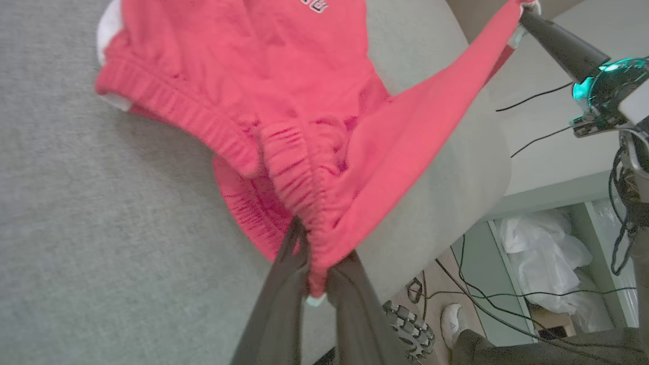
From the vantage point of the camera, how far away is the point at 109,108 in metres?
0.144

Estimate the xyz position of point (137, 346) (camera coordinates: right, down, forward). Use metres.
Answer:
(-0.094, 0.082, 0.128)

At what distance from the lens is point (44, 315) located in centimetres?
10.8

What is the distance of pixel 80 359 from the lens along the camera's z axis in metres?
0.113

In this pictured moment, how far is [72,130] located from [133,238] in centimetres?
6.0

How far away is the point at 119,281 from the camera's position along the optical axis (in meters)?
0.129

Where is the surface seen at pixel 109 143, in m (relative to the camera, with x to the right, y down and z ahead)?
(-0.112, -0.020, 0.140)

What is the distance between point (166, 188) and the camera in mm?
152

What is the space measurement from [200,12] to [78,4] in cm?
6.5

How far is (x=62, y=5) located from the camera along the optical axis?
0.468 feet

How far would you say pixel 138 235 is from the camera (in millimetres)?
138

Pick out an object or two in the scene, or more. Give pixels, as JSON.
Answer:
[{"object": "gathered elastic waistband", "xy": [289, 169]}]

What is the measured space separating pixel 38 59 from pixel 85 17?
3.7cm

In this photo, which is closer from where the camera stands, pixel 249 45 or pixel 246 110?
pixel 246 110

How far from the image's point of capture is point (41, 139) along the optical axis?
0.400ft

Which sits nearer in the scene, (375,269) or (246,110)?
(246,110)

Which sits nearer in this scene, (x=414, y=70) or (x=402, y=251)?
(x=402, y=251)

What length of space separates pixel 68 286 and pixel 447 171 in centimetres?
39.3
